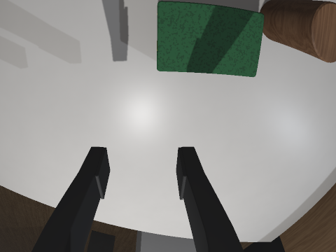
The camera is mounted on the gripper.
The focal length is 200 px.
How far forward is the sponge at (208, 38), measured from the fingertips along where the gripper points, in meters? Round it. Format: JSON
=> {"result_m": 0.06}
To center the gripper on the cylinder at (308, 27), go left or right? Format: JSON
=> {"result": "right"}
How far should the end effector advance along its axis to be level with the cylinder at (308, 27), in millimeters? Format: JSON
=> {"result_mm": 6}
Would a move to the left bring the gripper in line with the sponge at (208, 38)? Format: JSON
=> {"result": false}
